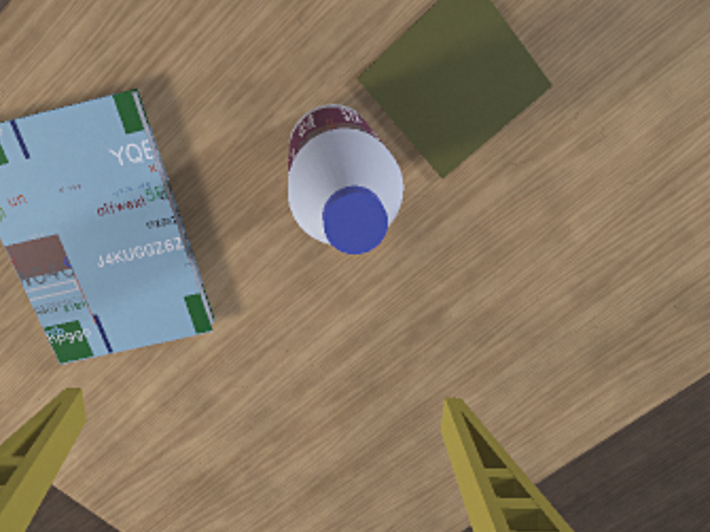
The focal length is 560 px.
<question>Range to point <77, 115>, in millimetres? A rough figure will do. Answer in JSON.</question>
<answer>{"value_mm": 382}</answer>
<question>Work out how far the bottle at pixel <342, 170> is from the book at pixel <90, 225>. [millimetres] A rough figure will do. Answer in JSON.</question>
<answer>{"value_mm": 237}</answer>
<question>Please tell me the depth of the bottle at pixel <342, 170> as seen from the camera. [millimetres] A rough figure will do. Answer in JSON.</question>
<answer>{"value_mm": 282}</answer>
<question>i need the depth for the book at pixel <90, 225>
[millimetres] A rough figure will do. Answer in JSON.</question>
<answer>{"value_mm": 414}</answer>
